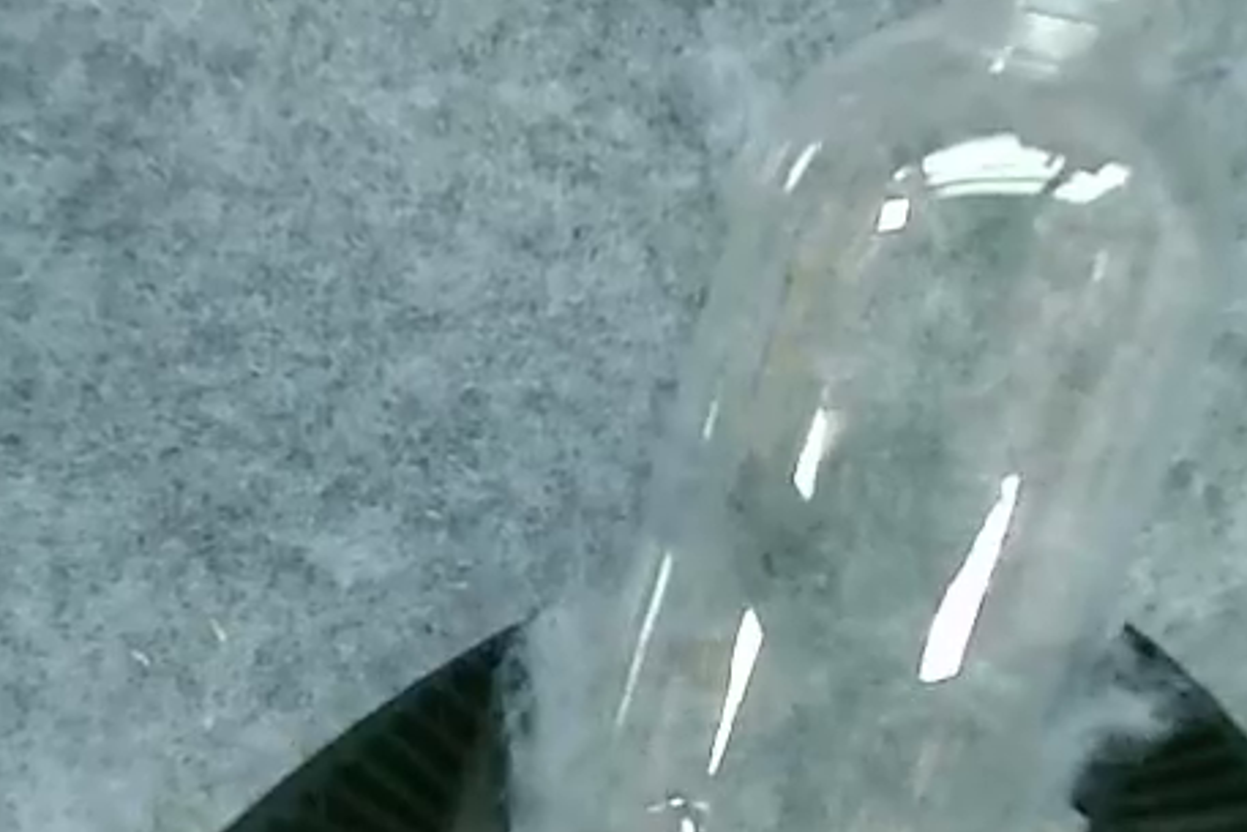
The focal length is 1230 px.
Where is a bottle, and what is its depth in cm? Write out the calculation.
Pixel: (948, 331)
Opposite edges: (675, 415), (1125, 558)
Span in the image = √((1125 - 675)² + (558 - 415)²) = 472 px
Actual span ≈ 4.7 cm
Depth = focal length · actual span / span in the image = 1230 · 4.7 / 472 = 12.2 cm
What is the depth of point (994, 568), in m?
0.119
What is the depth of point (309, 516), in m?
0.135
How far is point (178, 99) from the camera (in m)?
0.129
